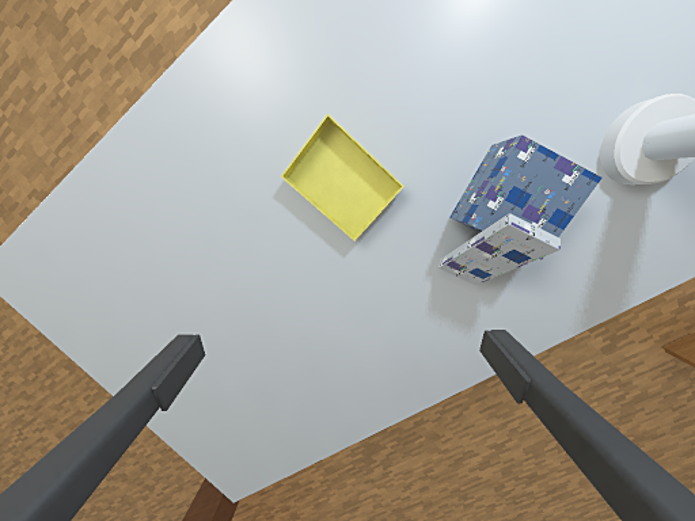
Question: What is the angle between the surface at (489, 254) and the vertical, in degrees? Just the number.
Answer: 43

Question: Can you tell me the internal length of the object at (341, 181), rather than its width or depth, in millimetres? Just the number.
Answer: 114

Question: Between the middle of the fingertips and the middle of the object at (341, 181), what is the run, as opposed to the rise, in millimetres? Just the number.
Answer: 63

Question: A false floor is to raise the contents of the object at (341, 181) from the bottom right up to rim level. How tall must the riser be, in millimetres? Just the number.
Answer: 19

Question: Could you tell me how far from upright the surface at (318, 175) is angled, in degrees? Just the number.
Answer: 90

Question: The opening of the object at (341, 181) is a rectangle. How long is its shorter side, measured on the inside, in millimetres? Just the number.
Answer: 84

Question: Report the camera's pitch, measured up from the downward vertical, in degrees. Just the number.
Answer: 16

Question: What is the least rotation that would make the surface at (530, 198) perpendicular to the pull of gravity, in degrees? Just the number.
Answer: 0

